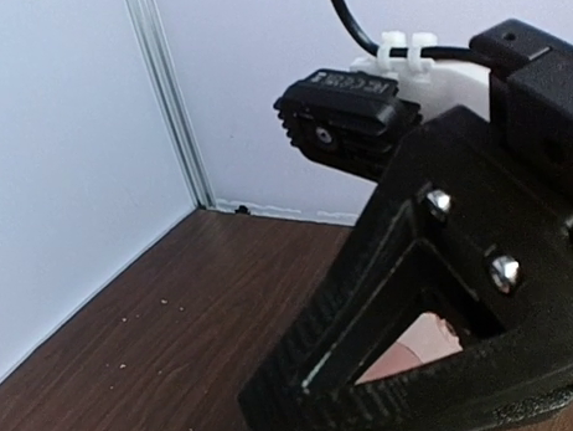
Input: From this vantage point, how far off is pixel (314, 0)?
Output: It's about 50.6 centimetres away.
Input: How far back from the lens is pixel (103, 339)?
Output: Its depth is about 48.2 centimetres.
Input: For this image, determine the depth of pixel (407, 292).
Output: That's 10.9 centimetres.
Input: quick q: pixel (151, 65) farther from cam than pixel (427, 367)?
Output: yep
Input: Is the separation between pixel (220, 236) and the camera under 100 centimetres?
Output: yep
